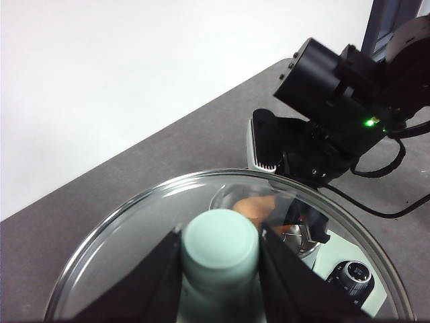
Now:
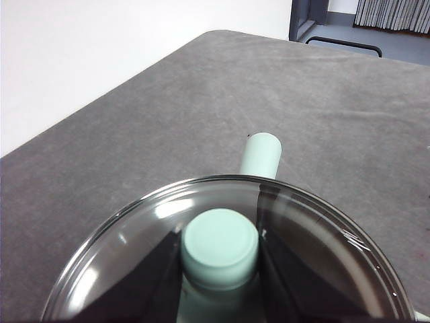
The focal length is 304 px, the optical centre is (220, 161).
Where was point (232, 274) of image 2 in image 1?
moved
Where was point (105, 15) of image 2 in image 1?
[216, 55]
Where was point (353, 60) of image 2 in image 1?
hidden
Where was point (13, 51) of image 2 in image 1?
[166, 78]
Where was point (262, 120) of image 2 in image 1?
hidden
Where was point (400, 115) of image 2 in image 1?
[410, 147]
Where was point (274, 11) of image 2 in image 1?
[344, 38]
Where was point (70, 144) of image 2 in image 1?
[186, 135]
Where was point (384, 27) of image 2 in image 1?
out of view
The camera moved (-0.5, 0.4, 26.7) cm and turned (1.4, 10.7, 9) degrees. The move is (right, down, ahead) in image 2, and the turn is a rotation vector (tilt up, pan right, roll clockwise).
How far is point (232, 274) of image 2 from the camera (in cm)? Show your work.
Same point in image 1: it moved, so can't triangulate
Estimated depth: about 10.3 cm
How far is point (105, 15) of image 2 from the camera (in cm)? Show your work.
Same point in image 1: (216, 55)
Lens distortion: small
With the camera's turn undone = (216, 55) rotated by (-1.4, -10.7, -9) degrees = (142, 67)
Shift in y = 67 - 15 = 52 px
Pixels from centre = 67 - 161 = -94 px
Depth = (focal length * move down - pixels from centre * move ahead) / shift = (304 * 0.4 - (-94) * 26.7) / 52 = (121.6 - (-2509.8)) / 52 = 2631.4 / 52 = 50.6 cm
